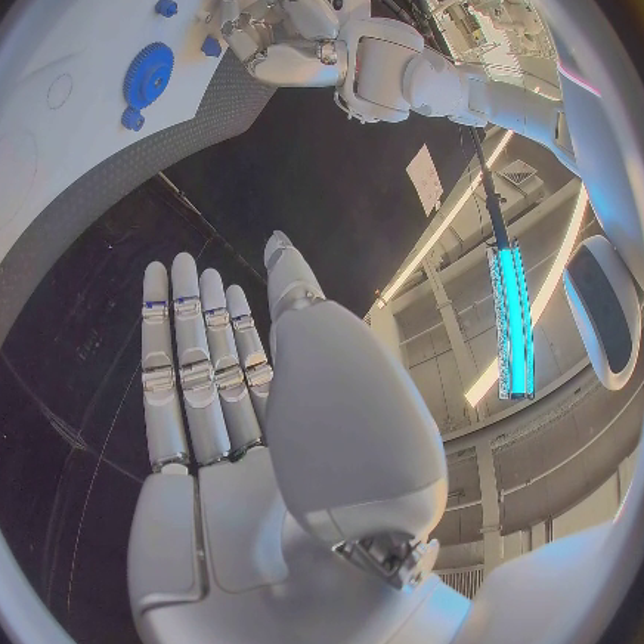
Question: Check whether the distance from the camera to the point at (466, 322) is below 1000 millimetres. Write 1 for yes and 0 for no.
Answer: 0

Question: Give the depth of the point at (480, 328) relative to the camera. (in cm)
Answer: 223.9 centimetres

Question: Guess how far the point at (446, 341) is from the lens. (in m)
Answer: 2.457 metres

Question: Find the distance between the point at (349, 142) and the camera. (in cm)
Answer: 82.9 centimetres

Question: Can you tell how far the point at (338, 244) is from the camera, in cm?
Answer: 105.3 centimetres

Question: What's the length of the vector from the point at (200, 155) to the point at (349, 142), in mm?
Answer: 702 millimetres

